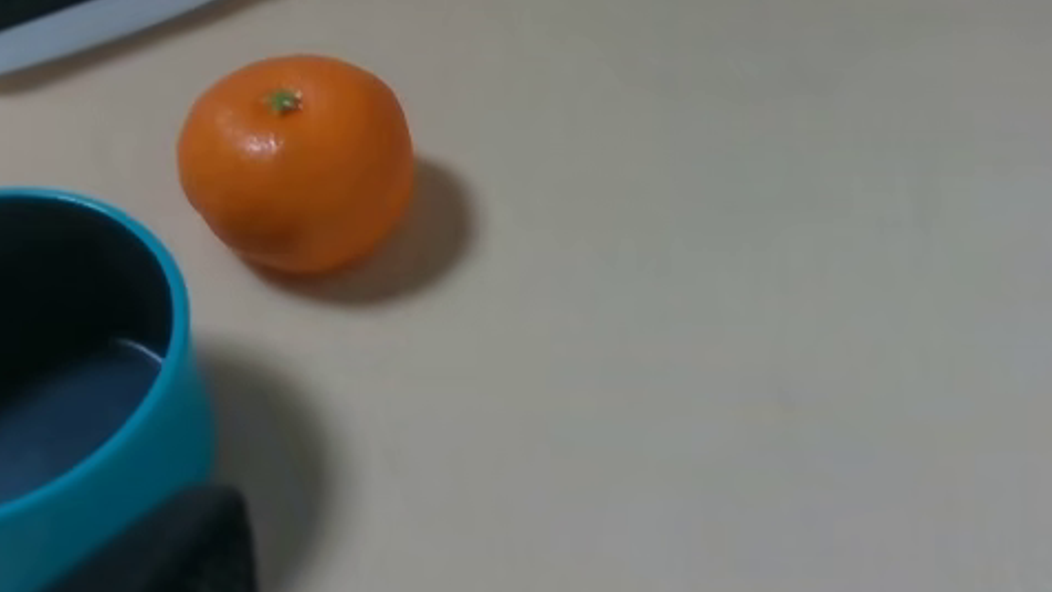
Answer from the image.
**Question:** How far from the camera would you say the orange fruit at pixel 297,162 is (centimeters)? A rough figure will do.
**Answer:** 43

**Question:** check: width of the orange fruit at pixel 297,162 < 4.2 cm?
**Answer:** nope

